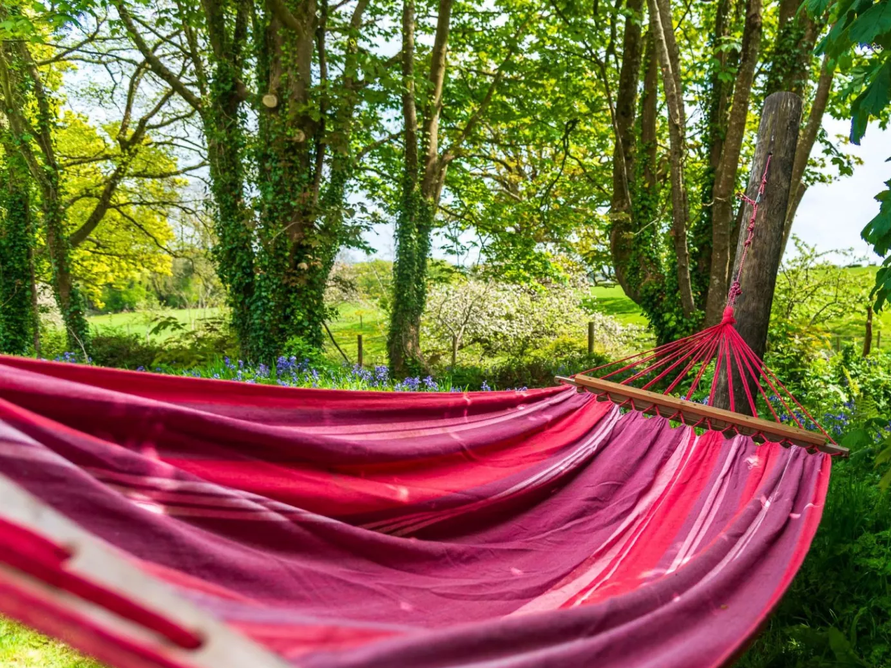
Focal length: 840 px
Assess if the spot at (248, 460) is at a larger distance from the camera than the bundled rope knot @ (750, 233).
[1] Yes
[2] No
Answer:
2
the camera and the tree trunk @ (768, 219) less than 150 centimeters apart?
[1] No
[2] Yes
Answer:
1
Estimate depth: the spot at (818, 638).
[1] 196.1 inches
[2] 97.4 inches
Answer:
2
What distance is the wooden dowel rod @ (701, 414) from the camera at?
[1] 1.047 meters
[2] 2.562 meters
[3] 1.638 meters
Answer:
2
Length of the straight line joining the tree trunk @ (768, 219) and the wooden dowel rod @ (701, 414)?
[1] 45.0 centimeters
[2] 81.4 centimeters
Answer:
2
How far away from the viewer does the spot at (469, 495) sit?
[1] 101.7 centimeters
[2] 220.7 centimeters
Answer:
2
